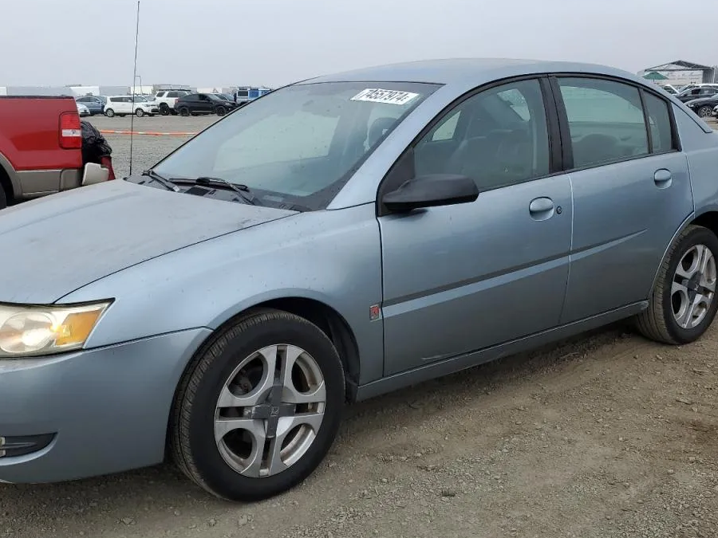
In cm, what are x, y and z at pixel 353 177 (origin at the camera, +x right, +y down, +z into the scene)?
(-2, -36, 329)

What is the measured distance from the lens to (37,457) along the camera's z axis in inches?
102

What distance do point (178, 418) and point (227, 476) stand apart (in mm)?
285

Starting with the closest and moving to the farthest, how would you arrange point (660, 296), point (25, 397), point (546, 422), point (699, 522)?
point (25, 397) → point (699, 522) → point (546, 422) → point (660, 296)

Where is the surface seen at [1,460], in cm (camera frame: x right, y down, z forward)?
(-114, 61, 261)

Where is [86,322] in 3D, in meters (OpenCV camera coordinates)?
(-0.85, 0.17, 2.57)

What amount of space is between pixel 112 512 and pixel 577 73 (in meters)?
2.97

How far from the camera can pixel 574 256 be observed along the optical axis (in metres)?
3.92

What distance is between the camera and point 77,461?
2651 mm

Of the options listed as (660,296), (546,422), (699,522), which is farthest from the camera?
(660,296)

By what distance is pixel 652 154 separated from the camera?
4.44 m

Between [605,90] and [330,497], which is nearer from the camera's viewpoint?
[330,497]

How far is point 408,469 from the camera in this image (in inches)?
130

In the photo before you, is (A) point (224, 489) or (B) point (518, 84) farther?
(B) point (518, 84)

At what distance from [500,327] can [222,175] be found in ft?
4.60

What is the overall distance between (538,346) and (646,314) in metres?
0.96

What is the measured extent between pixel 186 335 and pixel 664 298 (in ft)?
9.50

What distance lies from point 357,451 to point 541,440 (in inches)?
31.3

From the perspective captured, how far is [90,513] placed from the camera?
2.95 meters

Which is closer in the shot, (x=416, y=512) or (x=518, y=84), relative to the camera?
(x=416, y=512)

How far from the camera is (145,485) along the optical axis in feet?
10.3

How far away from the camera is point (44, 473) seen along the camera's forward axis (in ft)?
8.63

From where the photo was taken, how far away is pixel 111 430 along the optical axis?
2.65 m
